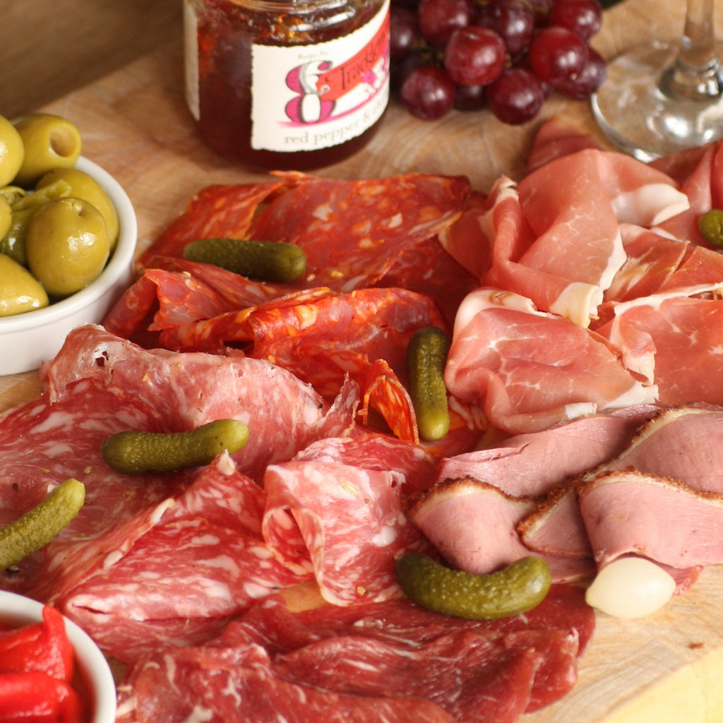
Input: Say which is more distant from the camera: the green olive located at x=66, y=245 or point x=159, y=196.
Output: I think point x=159, y=196.
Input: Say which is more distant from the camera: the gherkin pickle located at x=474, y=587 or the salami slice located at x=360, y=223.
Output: I think the salami slice.
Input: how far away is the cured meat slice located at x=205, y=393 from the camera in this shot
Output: About 47.8 centimetres from the camera.
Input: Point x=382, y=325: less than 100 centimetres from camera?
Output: yes
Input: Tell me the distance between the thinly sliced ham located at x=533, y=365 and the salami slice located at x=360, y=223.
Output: I get 8.6 centimetres.
